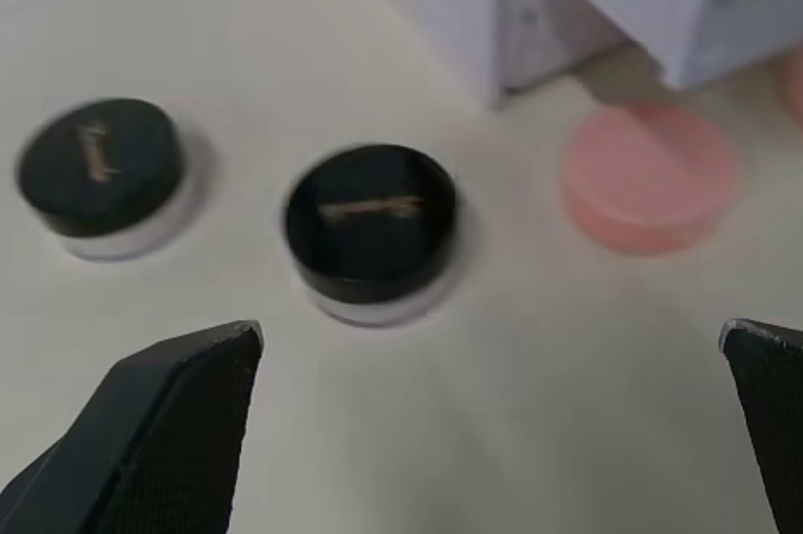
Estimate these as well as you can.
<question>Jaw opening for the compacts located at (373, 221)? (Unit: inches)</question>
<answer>~2.0 inches</answer>
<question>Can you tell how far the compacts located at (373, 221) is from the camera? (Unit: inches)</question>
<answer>~8.0 inches</answer>
